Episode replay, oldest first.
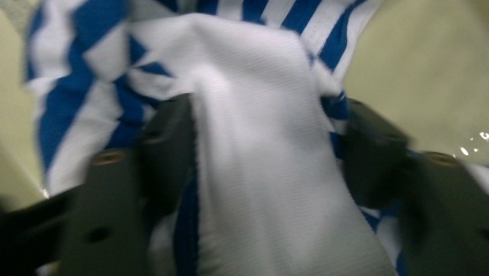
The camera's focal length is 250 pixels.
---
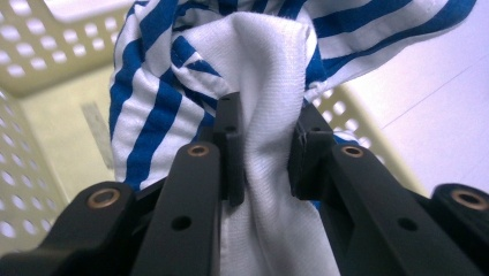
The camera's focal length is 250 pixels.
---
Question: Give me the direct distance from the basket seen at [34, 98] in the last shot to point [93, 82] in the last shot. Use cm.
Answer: around 4.8cm

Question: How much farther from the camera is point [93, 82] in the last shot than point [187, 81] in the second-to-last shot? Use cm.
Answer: 13.0cm

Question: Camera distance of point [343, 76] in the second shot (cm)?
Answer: around 11.4cm

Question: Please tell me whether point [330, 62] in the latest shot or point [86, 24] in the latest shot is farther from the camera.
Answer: point [86, 24] in the latest shot

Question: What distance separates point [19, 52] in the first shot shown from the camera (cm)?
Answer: around 11.5cm

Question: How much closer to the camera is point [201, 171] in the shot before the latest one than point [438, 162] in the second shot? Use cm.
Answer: 17.2cm

